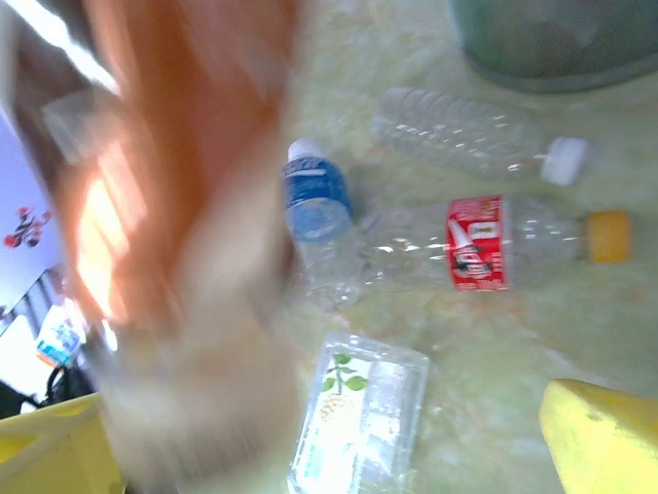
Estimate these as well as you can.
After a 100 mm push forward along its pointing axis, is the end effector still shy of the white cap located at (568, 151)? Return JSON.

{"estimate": true}

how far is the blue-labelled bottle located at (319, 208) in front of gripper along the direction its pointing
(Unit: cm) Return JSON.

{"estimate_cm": 23.2}

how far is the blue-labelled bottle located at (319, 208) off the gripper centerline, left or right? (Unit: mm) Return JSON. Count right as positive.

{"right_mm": -12}

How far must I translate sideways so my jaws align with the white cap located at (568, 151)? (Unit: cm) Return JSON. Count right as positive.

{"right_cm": 15.3}

